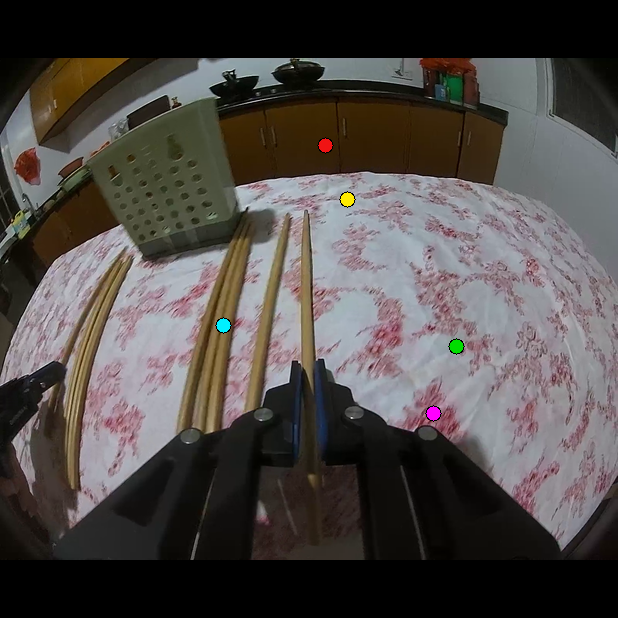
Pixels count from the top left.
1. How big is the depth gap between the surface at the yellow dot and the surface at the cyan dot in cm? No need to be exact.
10
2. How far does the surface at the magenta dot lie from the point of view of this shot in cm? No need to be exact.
11
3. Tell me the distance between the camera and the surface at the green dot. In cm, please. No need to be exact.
13
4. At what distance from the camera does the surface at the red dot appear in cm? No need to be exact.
109
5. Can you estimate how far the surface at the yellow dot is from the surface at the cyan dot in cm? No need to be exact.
20
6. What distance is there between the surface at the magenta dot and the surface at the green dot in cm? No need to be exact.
5
